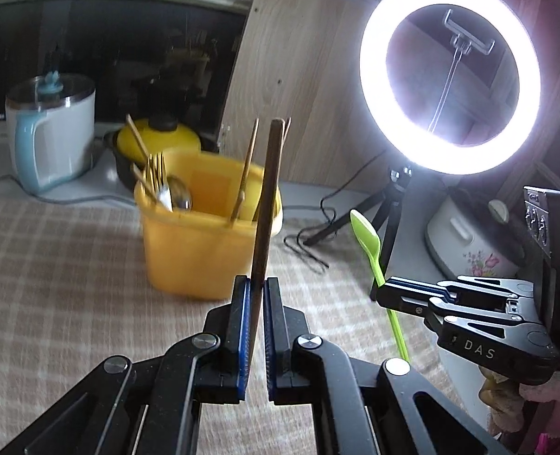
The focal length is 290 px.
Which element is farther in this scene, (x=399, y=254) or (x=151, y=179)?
(x=399, y=254)

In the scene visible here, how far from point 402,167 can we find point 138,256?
38.0cm

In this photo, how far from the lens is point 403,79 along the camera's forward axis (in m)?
0.30

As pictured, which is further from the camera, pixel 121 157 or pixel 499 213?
pixel 499 213

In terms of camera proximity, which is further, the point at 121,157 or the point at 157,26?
the point at 157,26

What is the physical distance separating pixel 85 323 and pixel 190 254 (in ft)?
0.49

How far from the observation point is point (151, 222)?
0.24 m

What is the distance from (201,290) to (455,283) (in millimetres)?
266

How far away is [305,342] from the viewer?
81mm

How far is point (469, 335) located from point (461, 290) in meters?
0.07

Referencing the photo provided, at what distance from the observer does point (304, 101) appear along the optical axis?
52.2 centimetres

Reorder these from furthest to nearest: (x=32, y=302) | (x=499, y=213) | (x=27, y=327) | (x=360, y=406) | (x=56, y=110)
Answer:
(x=499, y=213)
(x=56, y=110)
(x=32, y=302)
(x=27, y=327)
(x=360, y=406)

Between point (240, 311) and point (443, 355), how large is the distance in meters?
0.46

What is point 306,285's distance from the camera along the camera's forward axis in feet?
1.37

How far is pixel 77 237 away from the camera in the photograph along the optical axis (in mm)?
320

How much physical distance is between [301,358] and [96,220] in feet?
1.29

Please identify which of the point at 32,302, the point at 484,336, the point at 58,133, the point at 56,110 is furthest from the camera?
the point at 58,133

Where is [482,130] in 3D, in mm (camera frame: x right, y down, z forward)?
(285, -127, 306)

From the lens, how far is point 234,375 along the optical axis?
70 mm

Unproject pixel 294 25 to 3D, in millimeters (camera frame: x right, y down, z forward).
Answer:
(34, -360, 421)

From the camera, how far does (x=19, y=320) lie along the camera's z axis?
204 mm

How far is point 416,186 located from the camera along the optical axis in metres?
0.93

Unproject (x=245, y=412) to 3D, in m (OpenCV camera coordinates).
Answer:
(-0.031, 0.192, 0.249)
